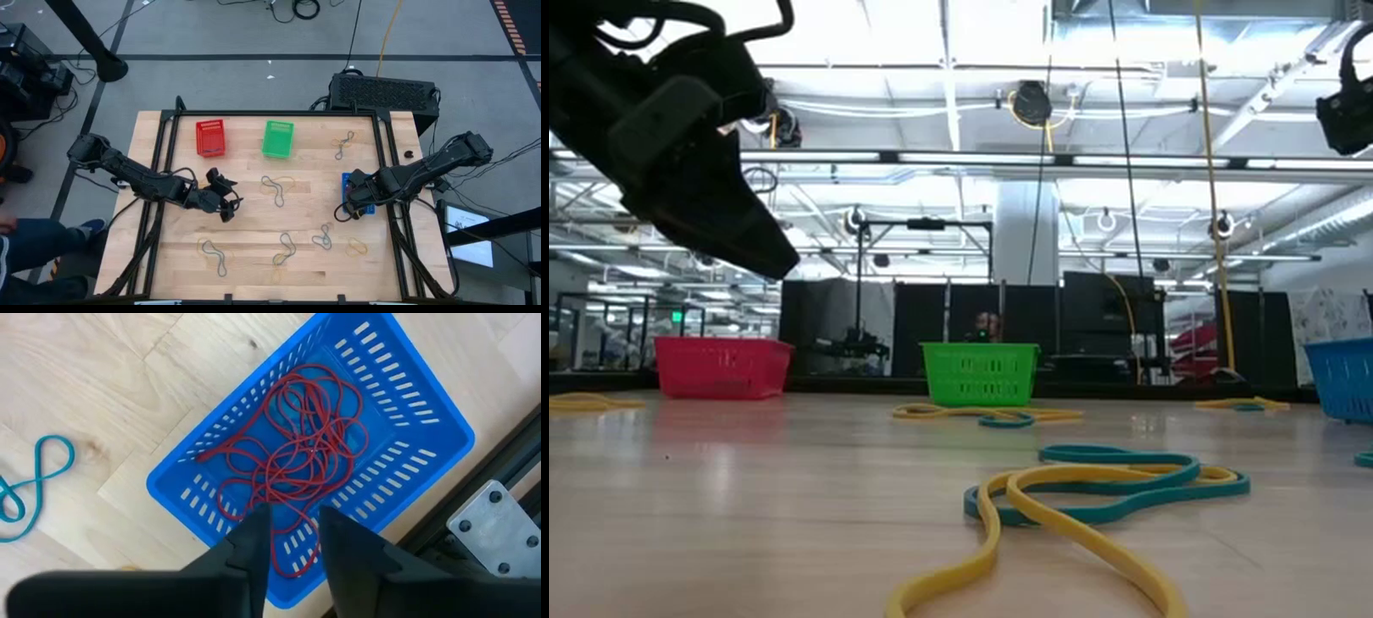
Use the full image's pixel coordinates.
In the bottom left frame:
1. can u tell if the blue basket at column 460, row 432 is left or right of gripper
Right
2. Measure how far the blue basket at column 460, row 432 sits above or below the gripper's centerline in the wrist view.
2.0 cm up
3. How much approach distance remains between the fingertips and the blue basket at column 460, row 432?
5.6 cm
